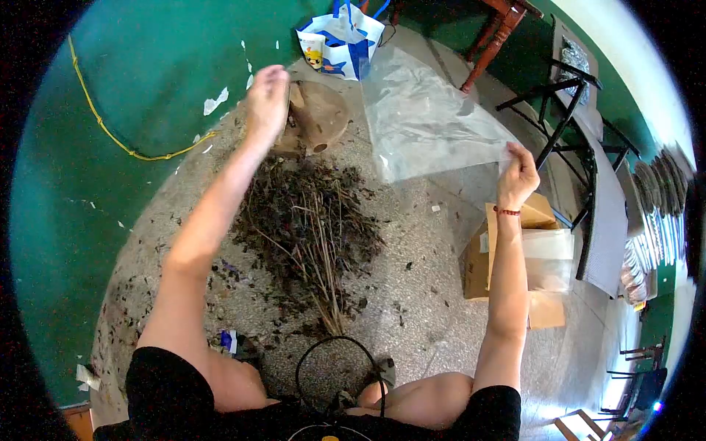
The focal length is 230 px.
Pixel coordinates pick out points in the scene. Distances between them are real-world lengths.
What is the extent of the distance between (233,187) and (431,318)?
2.073 feet

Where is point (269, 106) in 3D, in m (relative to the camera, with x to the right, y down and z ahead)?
(-0.112, -0.156, 0.243)

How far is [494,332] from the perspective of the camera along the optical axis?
28.4cm

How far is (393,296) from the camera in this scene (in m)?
0.640

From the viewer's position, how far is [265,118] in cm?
24.5

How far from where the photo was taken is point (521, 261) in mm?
286

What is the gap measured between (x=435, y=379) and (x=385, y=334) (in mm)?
333

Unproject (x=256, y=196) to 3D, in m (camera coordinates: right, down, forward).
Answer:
(-0.265, -0.084, 0.549)

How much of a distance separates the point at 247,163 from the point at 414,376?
69.0 cm

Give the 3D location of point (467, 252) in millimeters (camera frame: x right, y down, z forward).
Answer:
(369, 79, 691)

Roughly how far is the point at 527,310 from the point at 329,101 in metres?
0.873

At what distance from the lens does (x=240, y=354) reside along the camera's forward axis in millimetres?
486

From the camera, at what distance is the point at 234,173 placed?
0.248m

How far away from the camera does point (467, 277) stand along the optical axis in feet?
2.214

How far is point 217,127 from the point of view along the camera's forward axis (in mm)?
696

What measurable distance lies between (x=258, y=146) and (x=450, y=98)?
14.08 inches

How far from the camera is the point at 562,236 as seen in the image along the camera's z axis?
0.456 m
